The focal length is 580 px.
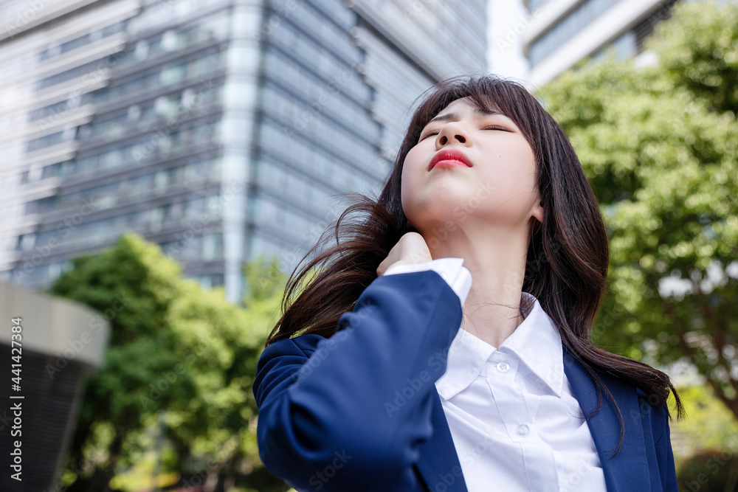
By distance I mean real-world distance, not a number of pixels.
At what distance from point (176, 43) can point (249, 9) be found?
22.5 ft

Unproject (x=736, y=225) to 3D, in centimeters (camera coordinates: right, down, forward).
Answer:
(472, -27, 739)

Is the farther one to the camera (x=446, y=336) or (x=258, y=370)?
(x=258, y=370)

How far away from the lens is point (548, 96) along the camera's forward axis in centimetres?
1054

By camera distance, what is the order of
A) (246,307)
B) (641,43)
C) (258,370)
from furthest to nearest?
(246,307), (641,43), (258,370)

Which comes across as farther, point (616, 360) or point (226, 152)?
point (226, 152)

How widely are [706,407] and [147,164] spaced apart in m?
35.7

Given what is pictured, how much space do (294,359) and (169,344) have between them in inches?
719

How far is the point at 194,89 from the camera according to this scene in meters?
38.4

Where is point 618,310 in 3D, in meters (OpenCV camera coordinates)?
(3.78, 0.99, 8.74)

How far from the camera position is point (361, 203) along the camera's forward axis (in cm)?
156

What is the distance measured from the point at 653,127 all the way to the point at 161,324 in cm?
1545

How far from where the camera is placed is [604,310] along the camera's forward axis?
8.77 m

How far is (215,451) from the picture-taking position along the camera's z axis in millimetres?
23453

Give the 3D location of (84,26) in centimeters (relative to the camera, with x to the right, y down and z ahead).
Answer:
(-2291, -1771, 4638)

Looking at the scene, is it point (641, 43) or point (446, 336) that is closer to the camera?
point (446, 336)

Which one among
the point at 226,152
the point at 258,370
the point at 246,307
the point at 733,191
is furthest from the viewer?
the point at 226,152

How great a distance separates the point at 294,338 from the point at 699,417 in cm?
1492

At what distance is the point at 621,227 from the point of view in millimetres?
8188

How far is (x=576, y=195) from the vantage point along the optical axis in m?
1.63

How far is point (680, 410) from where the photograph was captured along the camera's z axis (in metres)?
1.55

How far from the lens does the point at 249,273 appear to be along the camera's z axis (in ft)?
95.9

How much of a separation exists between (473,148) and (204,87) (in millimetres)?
38770
